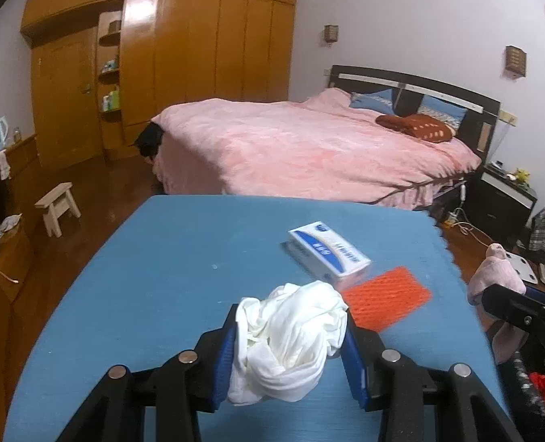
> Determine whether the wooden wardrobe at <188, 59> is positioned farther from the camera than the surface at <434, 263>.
Yes.
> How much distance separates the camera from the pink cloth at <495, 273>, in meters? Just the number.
0.105
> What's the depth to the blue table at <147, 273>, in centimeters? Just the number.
29.6
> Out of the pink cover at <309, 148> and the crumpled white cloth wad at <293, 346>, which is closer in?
crumpled white cloth wad
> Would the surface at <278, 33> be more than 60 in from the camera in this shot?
Yes.
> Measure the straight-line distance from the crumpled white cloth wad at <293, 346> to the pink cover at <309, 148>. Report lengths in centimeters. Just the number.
68.0
